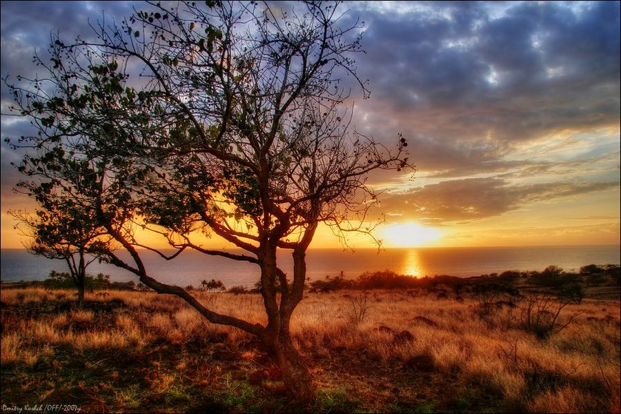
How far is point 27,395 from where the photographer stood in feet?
20.9

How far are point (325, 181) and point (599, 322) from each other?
16910mm

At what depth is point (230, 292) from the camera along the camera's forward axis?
3111 centimetres

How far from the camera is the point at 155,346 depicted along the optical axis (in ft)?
31.0

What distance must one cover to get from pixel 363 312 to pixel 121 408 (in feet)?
36.3

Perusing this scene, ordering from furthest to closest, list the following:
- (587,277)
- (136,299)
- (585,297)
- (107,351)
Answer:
(587,277), (585,297), (136,299), (107,351)

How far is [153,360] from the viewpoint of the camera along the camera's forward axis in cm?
836

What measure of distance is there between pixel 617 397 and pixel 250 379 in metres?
7.20

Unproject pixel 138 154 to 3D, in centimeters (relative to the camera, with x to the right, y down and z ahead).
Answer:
(-246, -75, 482)

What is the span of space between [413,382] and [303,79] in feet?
23.1

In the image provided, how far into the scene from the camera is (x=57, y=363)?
787cm

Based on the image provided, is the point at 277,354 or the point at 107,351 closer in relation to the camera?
the point at 277,354

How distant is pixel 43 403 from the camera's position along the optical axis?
19.9 ft

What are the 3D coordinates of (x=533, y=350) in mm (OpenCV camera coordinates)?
(6280, 4041, 9508)

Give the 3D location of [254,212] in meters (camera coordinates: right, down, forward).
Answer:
(-1.05, 0.11, 6.31)

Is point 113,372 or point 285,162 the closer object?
point 285,162

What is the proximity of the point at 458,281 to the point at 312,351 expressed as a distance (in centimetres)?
3079

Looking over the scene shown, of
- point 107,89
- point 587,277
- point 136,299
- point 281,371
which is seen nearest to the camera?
point 107,89

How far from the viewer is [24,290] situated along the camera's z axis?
22922 mm

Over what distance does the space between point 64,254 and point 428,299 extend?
882 inches

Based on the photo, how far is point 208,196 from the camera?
6430mm

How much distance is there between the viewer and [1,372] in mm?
7398
